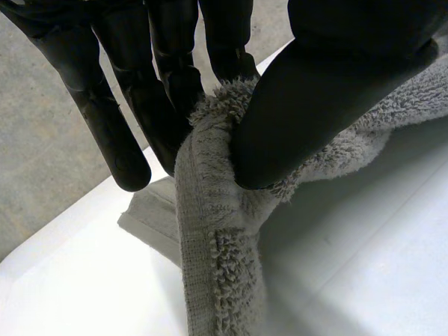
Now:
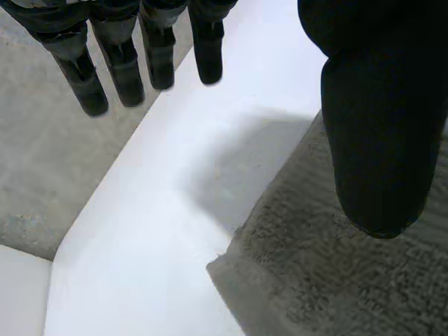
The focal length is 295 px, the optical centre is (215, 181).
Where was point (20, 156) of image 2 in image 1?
[4, 172]
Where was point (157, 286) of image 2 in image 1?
[91, 302]
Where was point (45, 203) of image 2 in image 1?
[9, 216]
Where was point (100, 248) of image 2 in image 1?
[50, 267]
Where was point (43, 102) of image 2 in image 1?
[41, 136]
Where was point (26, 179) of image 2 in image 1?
[1, 192]
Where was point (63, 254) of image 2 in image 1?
[8, 264]
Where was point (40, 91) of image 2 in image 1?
[42, 128]
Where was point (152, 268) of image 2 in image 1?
[91, 289]
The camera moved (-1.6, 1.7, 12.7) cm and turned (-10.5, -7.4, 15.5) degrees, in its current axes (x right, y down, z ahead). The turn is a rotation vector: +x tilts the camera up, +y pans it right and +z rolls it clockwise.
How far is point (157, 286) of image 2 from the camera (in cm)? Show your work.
In image 1: (91, 302)
Lens distortion: small
Without the rotation = (91, 302) rotated by (10.5, 7.4, -15.5) degrees = (165, 261)
Disparity in y = 261 − 286 = -25 px
Pixels from centre = 261 − 181 = 80 px
Depth = (focal length × move down − pixels from centre × move ahead) ÷ disparity = (295 × 1.7 − 80 × 12.7) ÷ (-25) = (501.5 − 1016) ÷ (-25) = -514.5 ÷ (-25) = 20.6 cm
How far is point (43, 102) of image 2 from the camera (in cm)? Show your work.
In image 1: (41, 136)
Lens distortion: small
Without the rotation = (41, 136) rotated by (10.5, 7.4, -15.5) degrees = (72, 127)
Disparity in x = 72 − 43 = 29 px
Pixels from centre = 72 − 215 = -143 px
Depth = (focal length × move right − pixels from centre × move ahead) ÷ disparity = (295 × (-1.6) − (-143) × 12.7) ÷ 29 = (-472 − (-1816.1)) ÷ 29 = 1344.1 ÷ 29 = 46.3 cm
